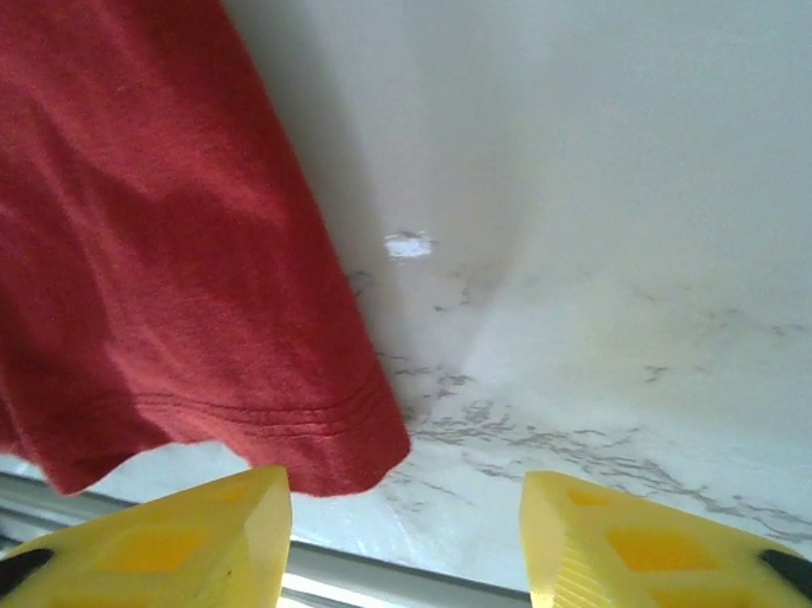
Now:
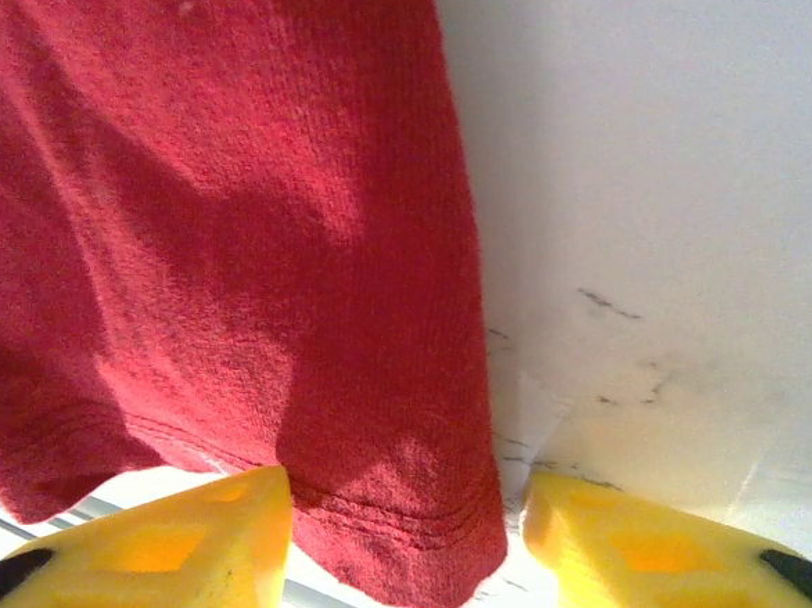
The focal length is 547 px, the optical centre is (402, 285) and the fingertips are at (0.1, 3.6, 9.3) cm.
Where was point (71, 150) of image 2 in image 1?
[75, 189]
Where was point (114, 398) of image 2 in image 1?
[123, 381]
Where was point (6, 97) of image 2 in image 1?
[32, 163]
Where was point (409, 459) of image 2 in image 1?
[304, 361]
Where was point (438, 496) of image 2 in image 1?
[330, 387]
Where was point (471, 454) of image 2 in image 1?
[350, 355]
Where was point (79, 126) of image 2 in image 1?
[78, 172]
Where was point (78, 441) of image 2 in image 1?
[102, 426]
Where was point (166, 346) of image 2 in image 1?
[145, 316]
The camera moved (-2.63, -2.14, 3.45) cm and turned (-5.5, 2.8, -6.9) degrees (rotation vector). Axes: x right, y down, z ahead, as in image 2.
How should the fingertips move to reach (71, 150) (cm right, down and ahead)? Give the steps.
Same point in image 1: (75, 189)
Lens distortion: small
Without the rotation = (75, 189) rotated by (5.5, -2.8, 6.9) degrees = (47, 87)
Parallax in y = 87 - 150 = -63 px
Pixels from centre = 87 - 285 = -198 px
Depth = (focal length × move down - pixels from centre × move ahead) / parallax = (547 × (-2.14) - (-198) × 3.45) / (-63) = (-1170.58 - (-683.1)) / (-63) = -487.48 / (-63) = 7.7 cm
Right of the camera = (x - centre x) × depth / focal length = (71 - 402) × 7.7 / 547 = -4.7 cm
Down from the camera = (y - centre y) × depth / focal length = (150 - 285) × 7.7 / 547 = -1.9 cm
From the fingertips = (right, down, depth) - fingertips = (-4.7, -1.9, 7.7) - (0.1, 3.6, 9.3) = (-4.8, -5.5, -1.6) cm
If I closed now, would that point be between the fingertips? no
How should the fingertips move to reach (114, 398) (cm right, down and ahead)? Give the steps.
Same point in image 1: (123, 381)
Lens distortion: small
Without the rotation = (123, 381) rotated by (5.5, -2.8, 6.9) degrees = (85, 293)
Parallax in y = 293 - 398 = -105 px
Pixels from centre = 293 - 285 = 8 px
Depth = (focal length × move down - pixels from centre × move ahead) / parallax = (547 × (-2.14) - 8 × 3.45) / (-105) = (-1170.58 - 27.6) / (-105) = -1198.18 / (-105) = 11.4 cm
Right of the camera = (x - centre x) × depth / focal length = (114 - 402) × 11.4 / 547 = -6.0 cm
Down from the camera = (y - centre y) × depth / focal length = (398 - 285) × 11.4 / 547 = 2.4 cm
From the fingertips = (right, down, depth) - fingertips = (-6.0, 2.4, 11.4) - (0.1, 3.6, 9.3) = (-6.1, -1.2, 2.1) cm
If I closed now, would that point be between the fingertips? no
